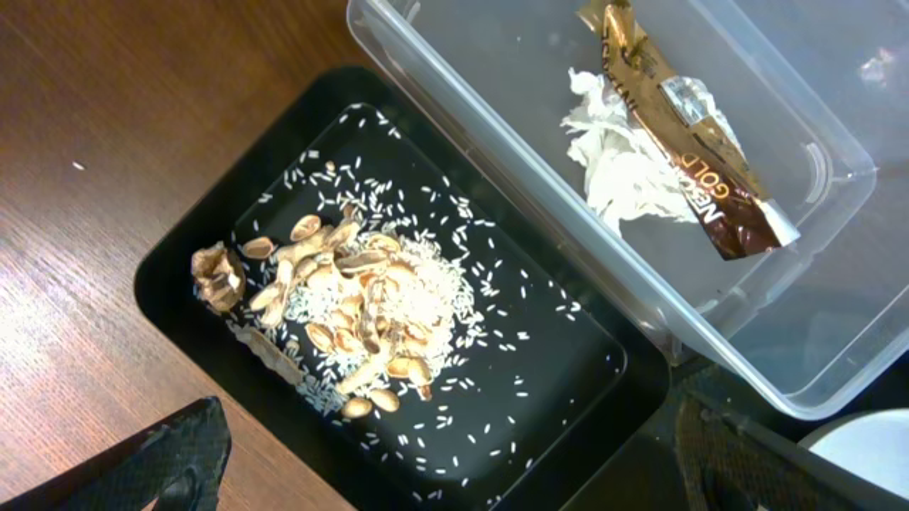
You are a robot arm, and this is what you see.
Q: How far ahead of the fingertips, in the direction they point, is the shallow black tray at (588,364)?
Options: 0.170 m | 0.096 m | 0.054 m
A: 0.170 m
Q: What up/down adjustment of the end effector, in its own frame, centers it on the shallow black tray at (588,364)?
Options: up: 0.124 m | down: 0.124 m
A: down: 0.124 m
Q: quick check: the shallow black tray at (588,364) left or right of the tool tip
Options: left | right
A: right
